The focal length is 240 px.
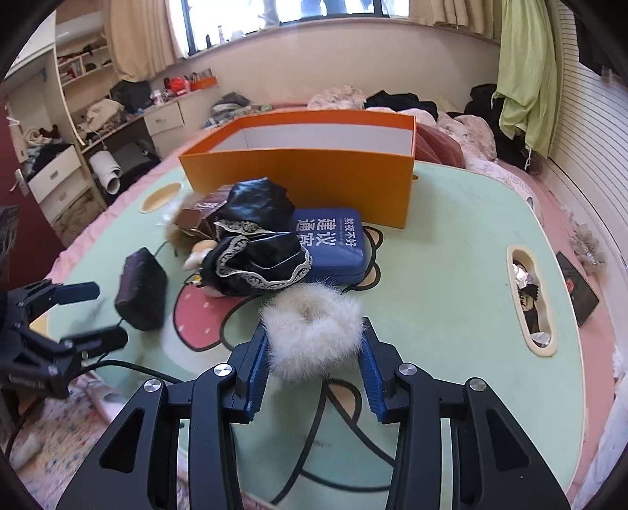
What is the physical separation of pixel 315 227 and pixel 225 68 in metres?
1.698

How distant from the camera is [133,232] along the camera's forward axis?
0.254 m

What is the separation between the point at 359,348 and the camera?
9.9cm

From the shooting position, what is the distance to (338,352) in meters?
0.095

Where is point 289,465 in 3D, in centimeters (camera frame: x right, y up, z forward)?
(-1.1, -10.1, 8.9)

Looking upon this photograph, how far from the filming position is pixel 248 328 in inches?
5.80

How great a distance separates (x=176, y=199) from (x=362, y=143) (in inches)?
9.97

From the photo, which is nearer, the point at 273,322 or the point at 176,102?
the point at 273,322

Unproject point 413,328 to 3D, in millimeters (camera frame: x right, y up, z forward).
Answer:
(61, -39, 133)

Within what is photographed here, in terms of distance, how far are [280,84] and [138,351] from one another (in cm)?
157.6

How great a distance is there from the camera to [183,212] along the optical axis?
0.168m

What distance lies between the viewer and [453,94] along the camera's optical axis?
2.986 ft

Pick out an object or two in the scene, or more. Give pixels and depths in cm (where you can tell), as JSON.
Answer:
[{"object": "open orange box", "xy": [306, 169], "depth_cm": 17.9}, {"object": "white fluffy scrunchie", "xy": [314, 330], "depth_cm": 10.2}, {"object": "green table", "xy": [451, 275], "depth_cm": 15.5}, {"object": "blue case", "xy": [334, 243], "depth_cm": 15.9}, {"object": "small doll", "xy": [198, 253]}, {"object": "dark pouch", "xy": [141, 290], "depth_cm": 13.8}]

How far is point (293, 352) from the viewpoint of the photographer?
9.1cm

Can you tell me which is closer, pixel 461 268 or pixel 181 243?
pixel 461 268

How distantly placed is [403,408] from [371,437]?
0.054 metres

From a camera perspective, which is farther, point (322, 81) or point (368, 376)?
point (322, 81)

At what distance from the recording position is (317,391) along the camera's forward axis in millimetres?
116
